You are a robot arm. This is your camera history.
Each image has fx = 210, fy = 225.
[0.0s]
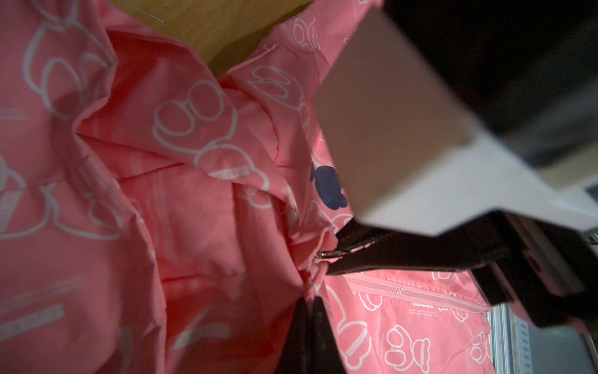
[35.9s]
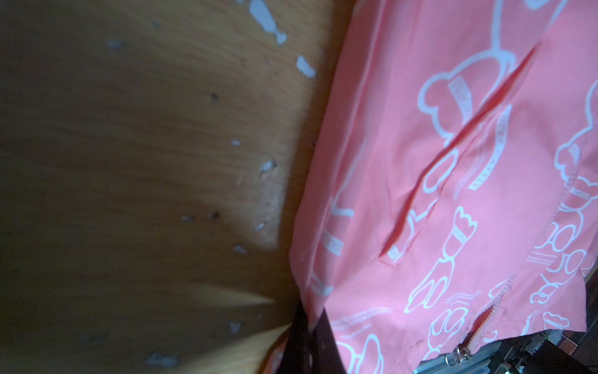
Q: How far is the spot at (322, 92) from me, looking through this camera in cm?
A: The depth is 6.3cm.
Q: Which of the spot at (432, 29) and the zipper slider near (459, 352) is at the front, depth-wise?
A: The spot at (432, 29) is in front.
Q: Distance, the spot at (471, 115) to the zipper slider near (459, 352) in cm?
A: They're about 24.6cm apart.
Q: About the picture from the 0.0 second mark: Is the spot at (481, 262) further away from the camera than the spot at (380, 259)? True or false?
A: False
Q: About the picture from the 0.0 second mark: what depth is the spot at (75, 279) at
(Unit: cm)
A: Somewhere near 10.1cm.
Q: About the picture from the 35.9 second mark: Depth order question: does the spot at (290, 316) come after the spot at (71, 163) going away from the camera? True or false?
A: True
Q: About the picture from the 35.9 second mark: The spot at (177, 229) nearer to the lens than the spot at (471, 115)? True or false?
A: True
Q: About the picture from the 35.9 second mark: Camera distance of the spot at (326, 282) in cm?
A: Estimated at 7.6cm.
